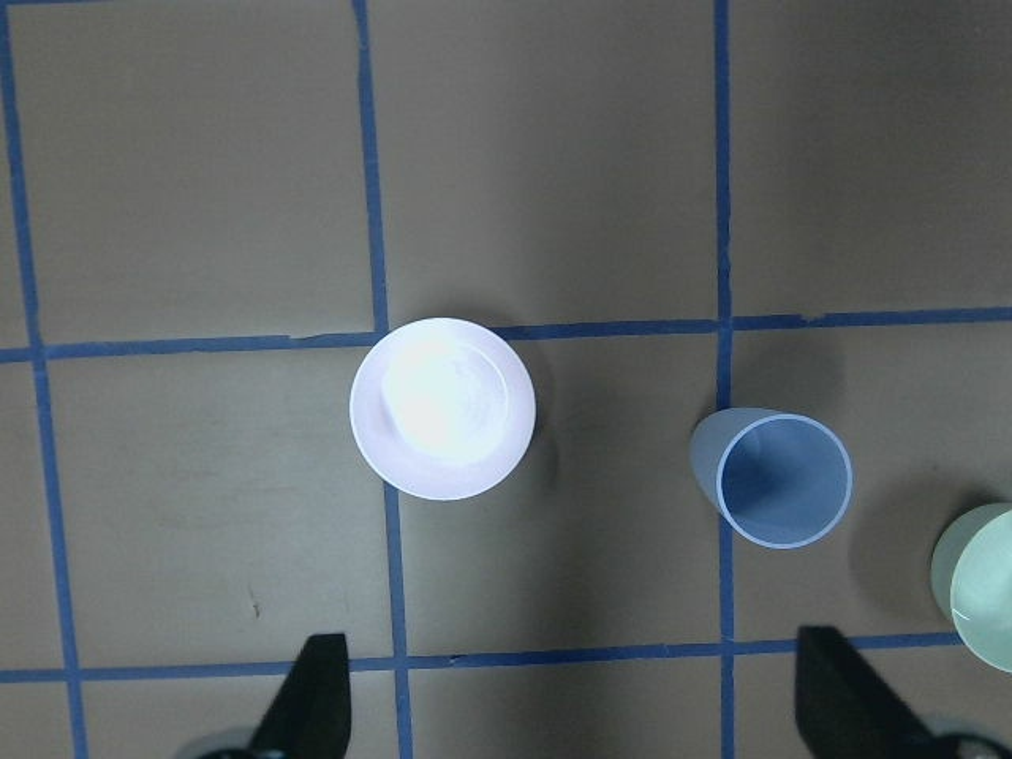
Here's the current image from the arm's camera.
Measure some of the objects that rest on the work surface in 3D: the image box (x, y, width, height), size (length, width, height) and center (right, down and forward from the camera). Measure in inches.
blue cup: [691, 408, 161, 141]; [3.3, 3.1, 4.1]; [6.4, 2.2, 18.7] in
white plate: [349, 318, 187, 182]; [4.7, 4.6, 1.4]; [-1.7, 0.7, 19.8] in

